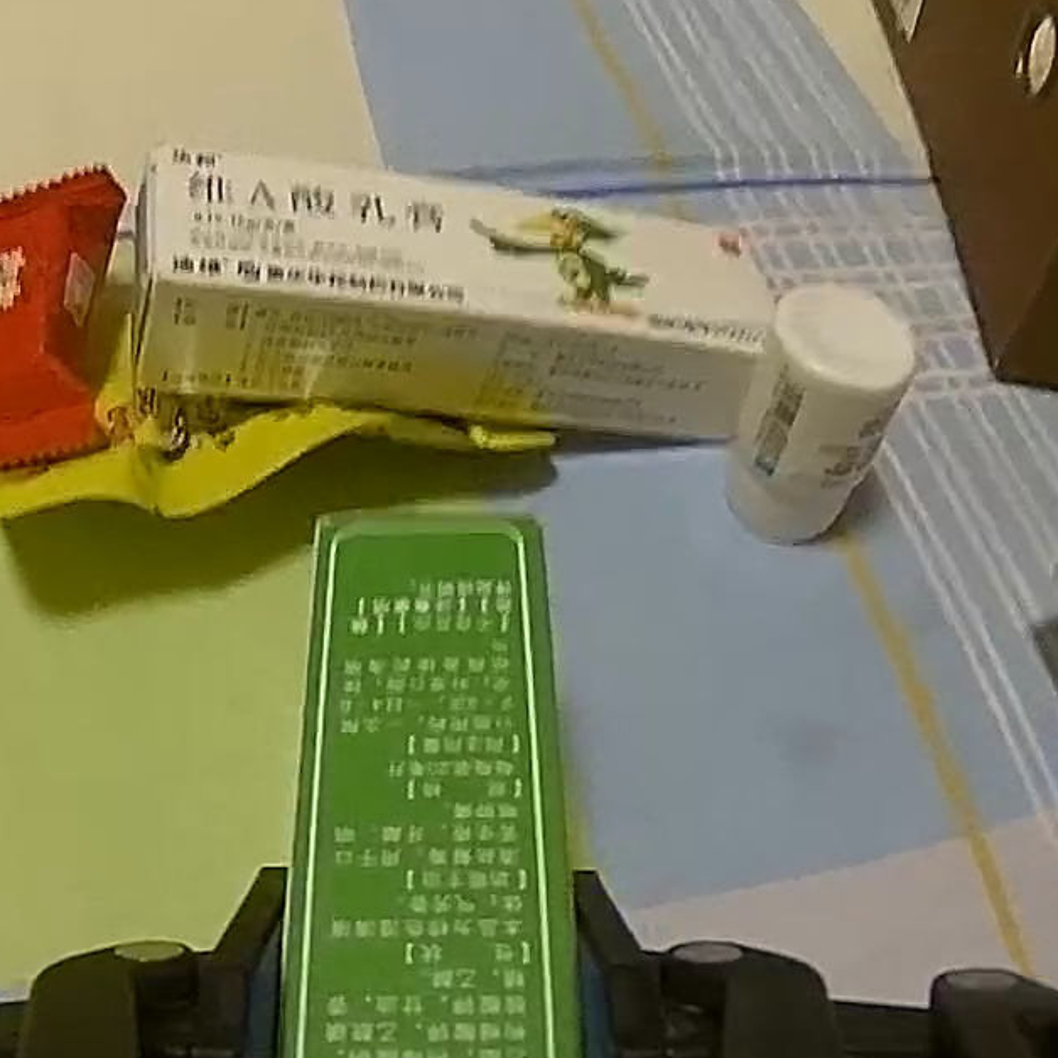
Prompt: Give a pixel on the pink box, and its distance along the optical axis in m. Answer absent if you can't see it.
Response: absent

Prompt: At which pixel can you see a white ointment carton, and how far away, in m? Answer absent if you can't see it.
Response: column 453, row 313, 0.22m

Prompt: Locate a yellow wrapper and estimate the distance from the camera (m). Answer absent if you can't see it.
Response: column 199, row 463, 0.22m

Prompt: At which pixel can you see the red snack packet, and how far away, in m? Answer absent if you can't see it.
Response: column 14, row 326, 0.23m

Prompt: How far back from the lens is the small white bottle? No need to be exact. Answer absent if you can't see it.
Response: Around 0.21m.

